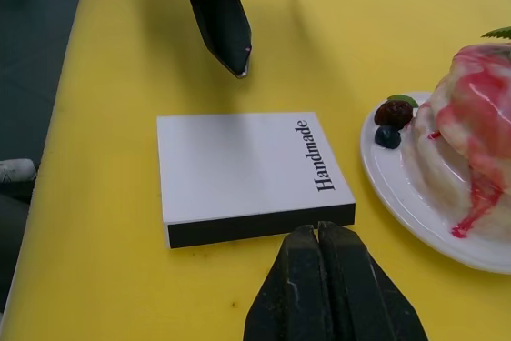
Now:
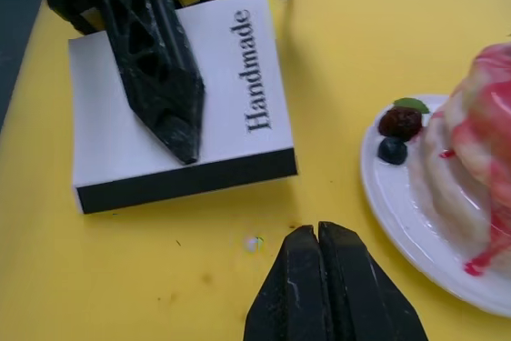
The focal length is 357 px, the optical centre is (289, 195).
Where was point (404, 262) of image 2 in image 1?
[400, 231]
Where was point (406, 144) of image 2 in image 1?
[400, 131]
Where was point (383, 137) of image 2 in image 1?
[379, 126]
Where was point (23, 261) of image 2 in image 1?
[76, 228]
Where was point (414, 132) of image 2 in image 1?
[406, 121]
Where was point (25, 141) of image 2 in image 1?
[70, 131]
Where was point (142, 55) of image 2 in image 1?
moved
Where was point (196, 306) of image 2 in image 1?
[226, 265]
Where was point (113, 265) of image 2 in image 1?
[153, 232]
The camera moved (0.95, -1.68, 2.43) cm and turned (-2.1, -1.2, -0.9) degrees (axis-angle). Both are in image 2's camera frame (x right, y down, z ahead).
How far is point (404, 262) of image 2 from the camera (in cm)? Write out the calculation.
Same point in image 1: (400, 231)
Lens distortion: small
Corrected for the turn = (400, 231) rotated by (2.1, 1.2, 0.9) degrees = (407, 220)
Parallax in y = 220 − 262 = -42 px
Pixels from centre = 220 − 195 = 25 px
Depth = (focal length × move down − pixels from centre × move ahead) ÷ parallax = (357 × (-1.68) − 25 × 2.43) ÷ (-42) = (-599.76 − 60.75) ÷ (-42) = -660.51 ÷ (-42) = 15.7 cm
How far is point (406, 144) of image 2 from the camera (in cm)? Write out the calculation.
Same point in image 1: (400, 131)
Lens distortion: small
Corrected for the turn = (400, 131) rotated by (2.1, 1.2, 0.9) degrees = (410, 119)
Parallax in y = 119 − 144 = -25 px
Pixels from centre = 119 − 195 = -76 px
Depth = (focal length × move down − pixels from centre × move ahead) ÷ parallax = (357 × (-1.68) − (-76) × 2.43) ÷ (-25) = (-599.76 − (-184.68)) ÷ (-25) = -415.08 ÷ (-25) = 16.6 cm
